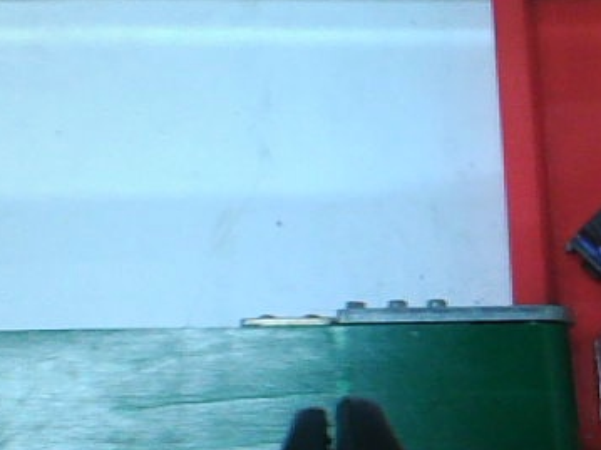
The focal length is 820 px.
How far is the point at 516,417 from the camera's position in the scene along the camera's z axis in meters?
0.259

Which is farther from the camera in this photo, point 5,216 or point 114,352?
point 5,216

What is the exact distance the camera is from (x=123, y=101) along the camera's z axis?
383 mm

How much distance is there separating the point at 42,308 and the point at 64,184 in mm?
56

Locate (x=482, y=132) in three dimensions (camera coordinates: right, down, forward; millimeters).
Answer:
(82, -41, 366)

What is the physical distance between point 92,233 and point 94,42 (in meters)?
0.093

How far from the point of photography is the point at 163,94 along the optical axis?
1.256 ft

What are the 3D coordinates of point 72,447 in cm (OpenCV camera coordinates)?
(-7.3, 7.1, 26.7)

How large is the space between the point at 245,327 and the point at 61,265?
4.83 inches

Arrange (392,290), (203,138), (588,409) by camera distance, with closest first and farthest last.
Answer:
(588,409) < (392,290) < (203,138)

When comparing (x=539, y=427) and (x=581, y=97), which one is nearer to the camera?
(x=539, y=427)

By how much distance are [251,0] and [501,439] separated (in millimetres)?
237

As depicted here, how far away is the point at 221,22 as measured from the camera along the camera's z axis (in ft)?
1.286

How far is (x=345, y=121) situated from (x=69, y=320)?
0.148m

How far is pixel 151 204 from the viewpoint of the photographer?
1.204ft

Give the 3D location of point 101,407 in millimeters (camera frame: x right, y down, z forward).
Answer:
(-65, 59, 270)

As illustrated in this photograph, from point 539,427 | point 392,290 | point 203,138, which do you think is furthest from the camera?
point 203,138

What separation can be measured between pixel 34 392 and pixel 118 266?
94mm

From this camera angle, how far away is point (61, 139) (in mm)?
379

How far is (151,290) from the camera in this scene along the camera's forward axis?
356 mm

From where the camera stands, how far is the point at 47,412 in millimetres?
271

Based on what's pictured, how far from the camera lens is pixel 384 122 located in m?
0.371
